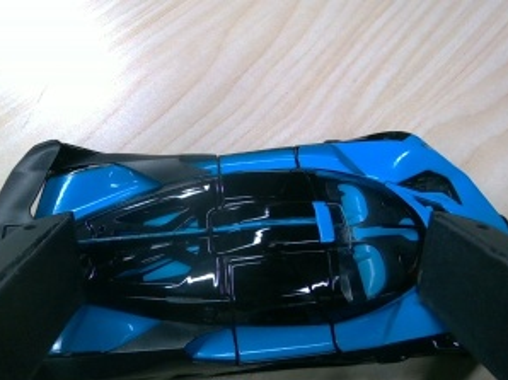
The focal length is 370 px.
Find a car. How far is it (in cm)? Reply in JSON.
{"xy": [251, 247], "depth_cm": 9.3}
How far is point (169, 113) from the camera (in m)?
0.157
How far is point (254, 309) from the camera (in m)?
0.090
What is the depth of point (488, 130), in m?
0.148
